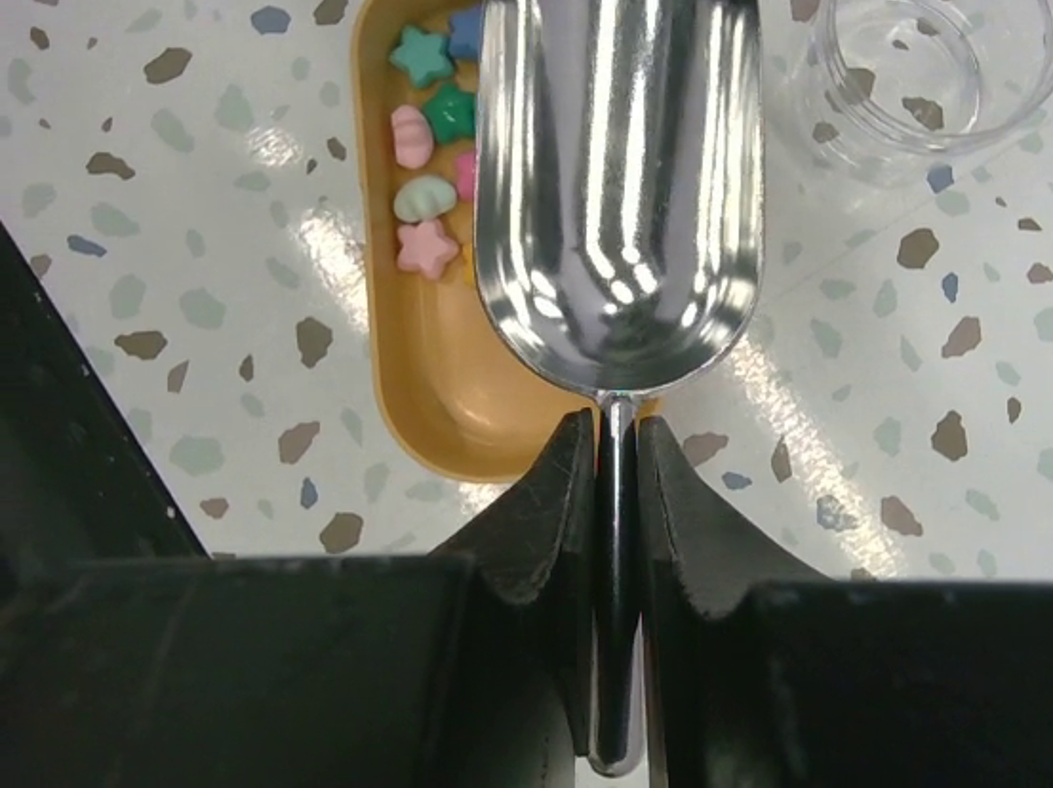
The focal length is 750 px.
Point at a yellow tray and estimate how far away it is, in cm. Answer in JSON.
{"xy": [410, 417], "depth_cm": 27.7}
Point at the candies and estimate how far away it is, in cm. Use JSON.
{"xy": [414, 136], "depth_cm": 28.2}
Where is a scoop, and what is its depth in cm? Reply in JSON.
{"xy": [619, 160], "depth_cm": 13.5}
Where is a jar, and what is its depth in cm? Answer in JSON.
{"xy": [933, 35], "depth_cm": 30.8}
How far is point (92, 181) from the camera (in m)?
0.301
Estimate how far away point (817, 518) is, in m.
0.300
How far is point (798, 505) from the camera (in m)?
0.300
